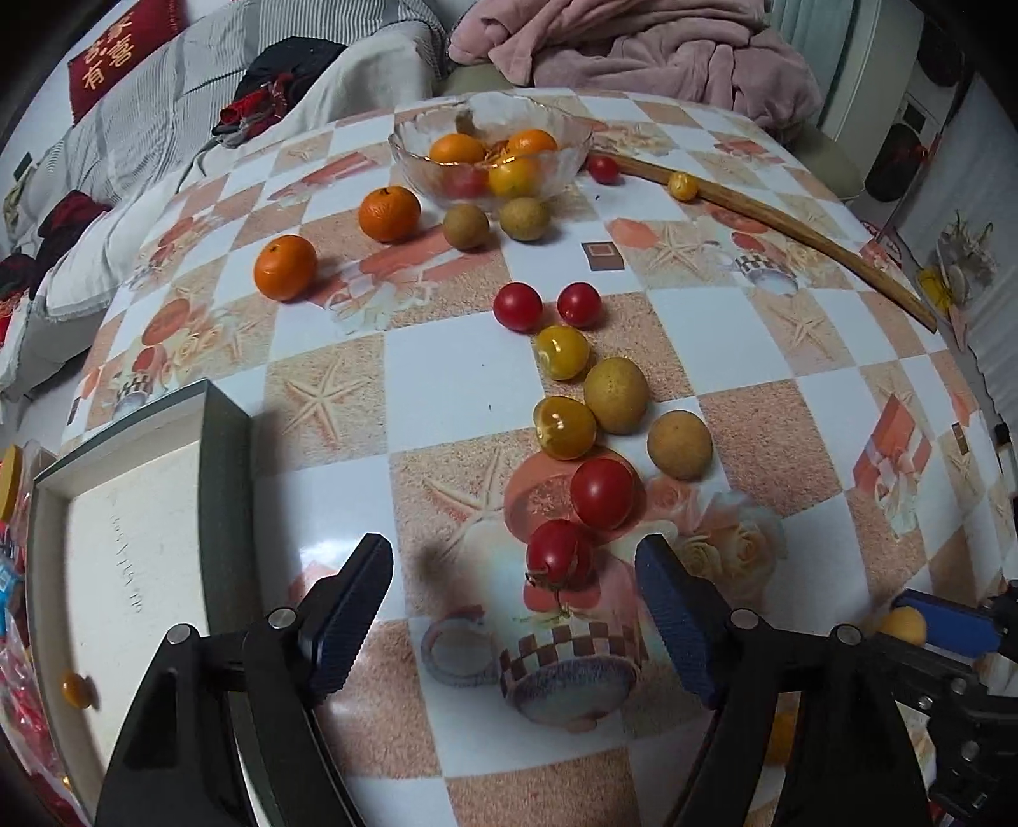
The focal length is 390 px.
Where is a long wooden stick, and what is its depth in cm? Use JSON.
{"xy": [716, 193], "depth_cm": 22.3}
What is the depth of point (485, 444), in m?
0.153
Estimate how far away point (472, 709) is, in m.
0.111
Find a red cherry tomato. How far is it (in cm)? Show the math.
Position in the image: (578, 303)
Opposite edges: (570, 284), (588, 326)
Size in pixels = sqrt((588 - 570)^2 + (326 - 284)^2) = 46 px
Real size: about 2.0 cm
Depth = focal length * real size / size in pixels = 390 * 2.0 / 46 = 17.0 cm
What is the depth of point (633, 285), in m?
0.189
